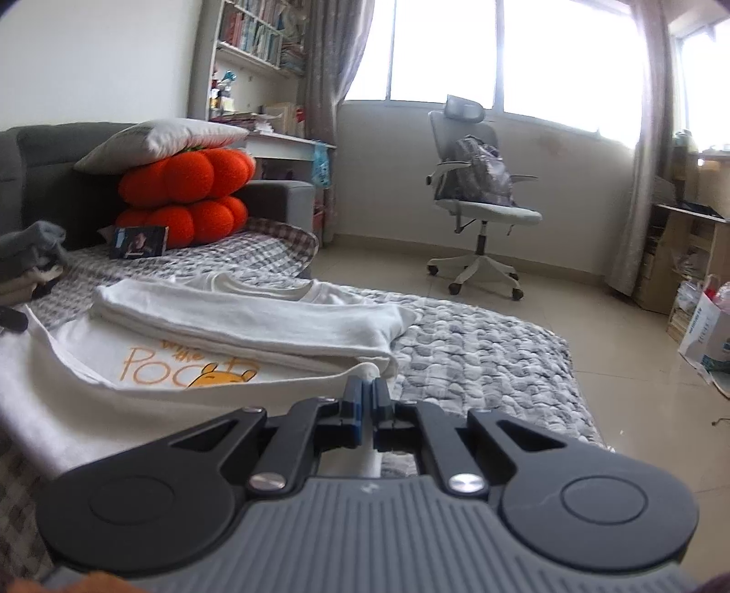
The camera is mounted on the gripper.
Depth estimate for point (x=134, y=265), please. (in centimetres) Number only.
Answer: 55.9
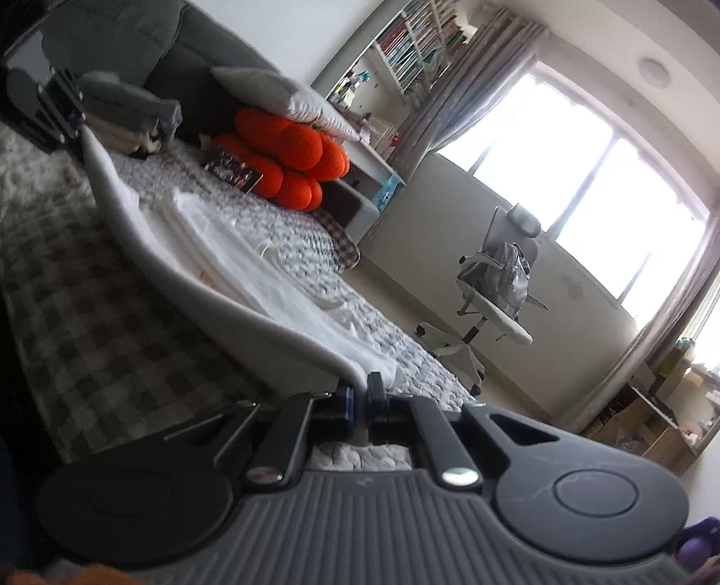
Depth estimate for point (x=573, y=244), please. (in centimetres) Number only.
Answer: 213.8
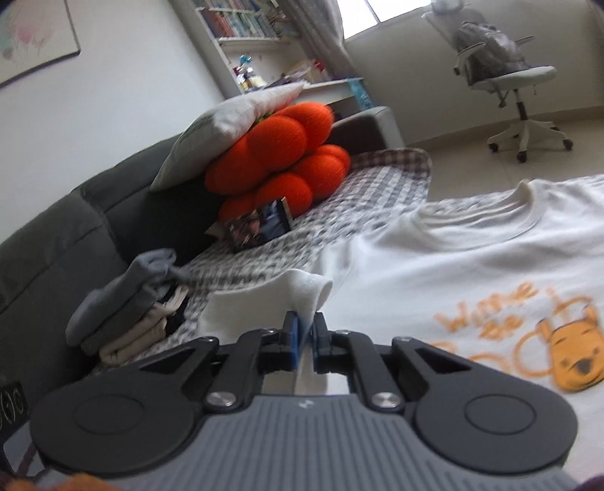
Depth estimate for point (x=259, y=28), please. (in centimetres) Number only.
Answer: 144.2
